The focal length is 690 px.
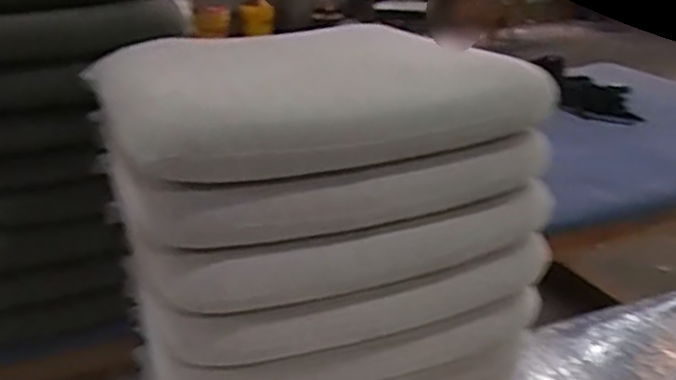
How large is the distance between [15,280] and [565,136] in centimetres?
141.3

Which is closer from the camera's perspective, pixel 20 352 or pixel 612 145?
pixel 20 352

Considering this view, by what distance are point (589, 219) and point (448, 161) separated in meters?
1.12

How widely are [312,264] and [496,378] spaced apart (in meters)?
0.34

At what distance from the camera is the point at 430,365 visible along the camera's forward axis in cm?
78.0

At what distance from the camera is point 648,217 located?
5.530 feet

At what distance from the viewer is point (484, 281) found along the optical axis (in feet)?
2.44

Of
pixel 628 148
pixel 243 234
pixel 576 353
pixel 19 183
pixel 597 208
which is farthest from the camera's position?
pixel 628 148

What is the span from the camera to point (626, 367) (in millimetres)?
1295

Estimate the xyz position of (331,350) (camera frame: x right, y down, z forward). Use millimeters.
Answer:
(-7, 164, 703)

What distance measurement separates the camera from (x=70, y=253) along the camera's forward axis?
1111 millimetres

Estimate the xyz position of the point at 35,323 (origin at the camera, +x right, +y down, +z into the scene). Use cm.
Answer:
(-50.0, 22.2, 114.6)

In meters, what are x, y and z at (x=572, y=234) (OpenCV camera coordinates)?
(0.566, 0.106, 1.673)

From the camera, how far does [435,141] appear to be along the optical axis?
2.137ft

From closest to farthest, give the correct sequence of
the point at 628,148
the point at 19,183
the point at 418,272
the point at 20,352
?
the point at 418,272 < the point at 19,183 < the point at 20,352 < the point at 628,148

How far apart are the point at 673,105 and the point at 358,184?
184.9 centimetres

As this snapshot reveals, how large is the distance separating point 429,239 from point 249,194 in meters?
0.20

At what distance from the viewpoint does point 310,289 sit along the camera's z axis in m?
0.65

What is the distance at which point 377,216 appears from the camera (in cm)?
65.3

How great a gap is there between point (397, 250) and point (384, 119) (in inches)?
5.14

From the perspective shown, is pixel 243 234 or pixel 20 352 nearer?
pixel 243 234

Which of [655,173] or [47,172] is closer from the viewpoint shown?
[47,172]

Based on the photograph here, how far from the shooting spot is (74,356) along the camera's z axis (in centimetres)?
123.5
